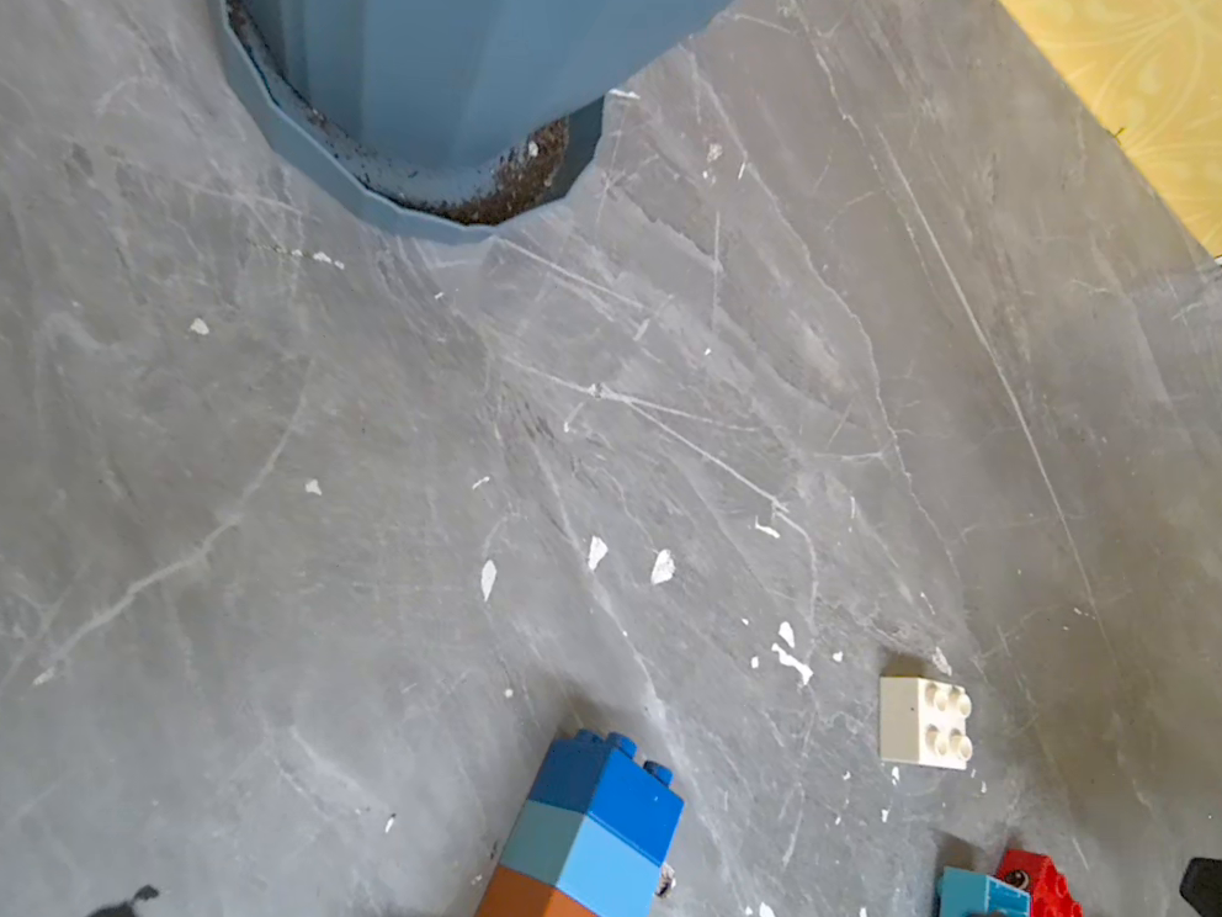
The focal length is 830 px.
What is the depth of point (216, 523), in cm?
21.6
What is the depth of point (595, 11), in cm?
17.6
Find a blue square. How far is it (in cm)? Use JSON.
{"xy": [589, 777], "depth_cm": 23.6}
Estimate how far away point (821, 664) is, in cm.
33.3
